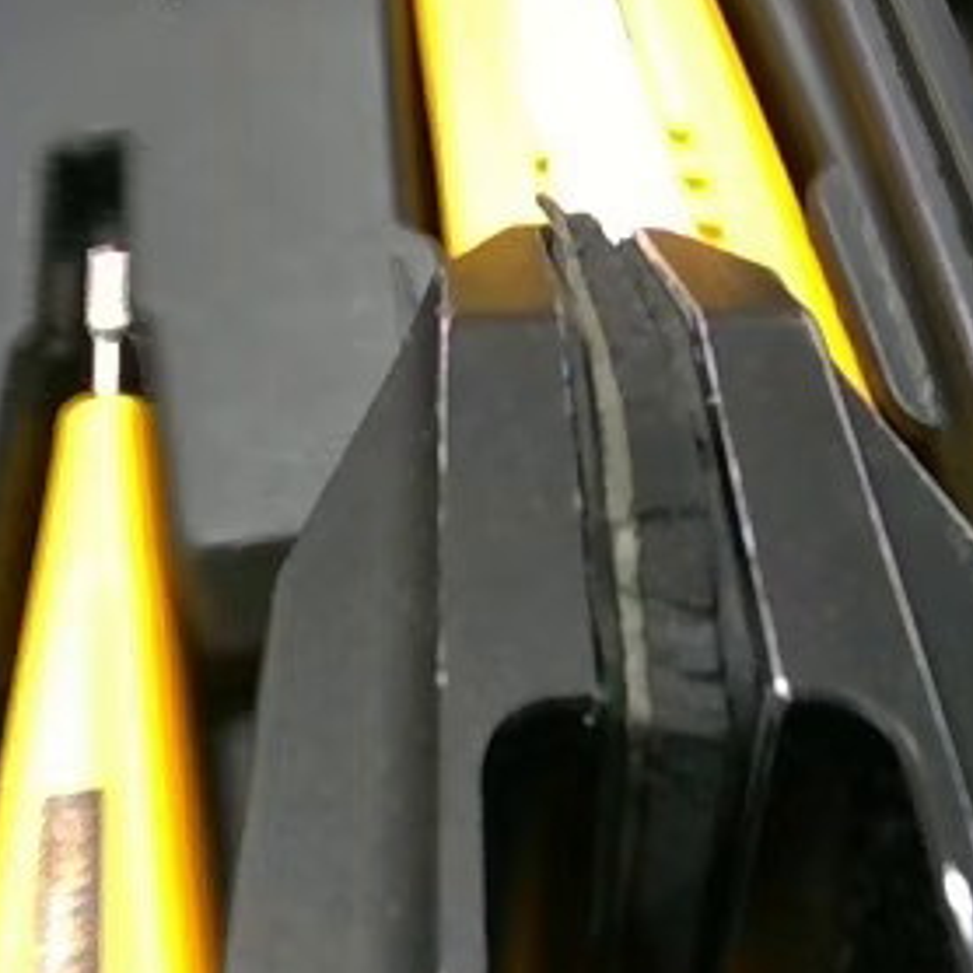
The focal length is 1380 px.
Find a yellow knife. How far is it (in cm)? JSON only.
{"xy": [572, 57], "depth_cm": 12.2}
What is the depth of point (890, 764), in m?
0.056
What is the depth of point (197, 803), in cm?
9.5
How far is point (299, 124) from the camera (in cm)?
11.8
